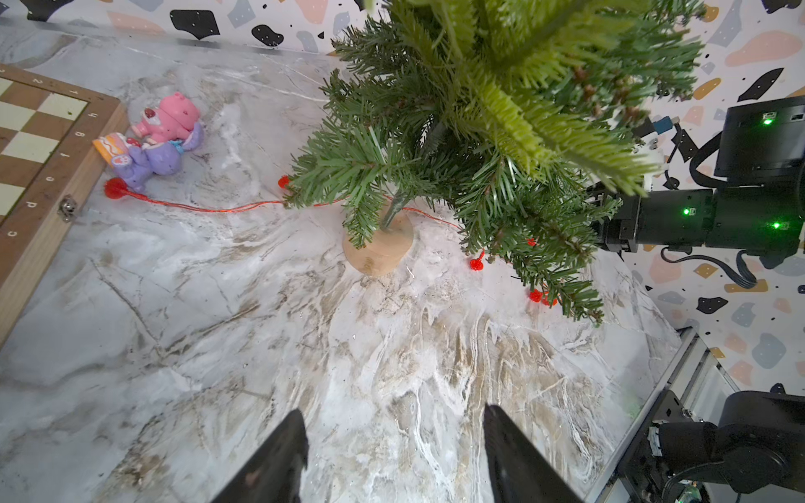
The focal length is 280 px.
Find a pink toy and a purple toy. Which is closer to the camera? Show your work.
Pink toy: pixel (166, 123), depth ≈ 29.8 cm
Purple toy: pixel (146, 161), depth ≈ 26.7 cm
Depths: 26.7 < 29.8
Answer: purple toy
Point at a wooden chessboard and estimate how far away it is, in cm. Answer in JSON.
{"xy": [65, 164], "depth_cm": 23.8}
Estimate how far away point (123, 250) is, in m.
0.253
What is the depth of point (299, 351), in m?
0.272
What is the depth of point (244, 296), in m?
0.276
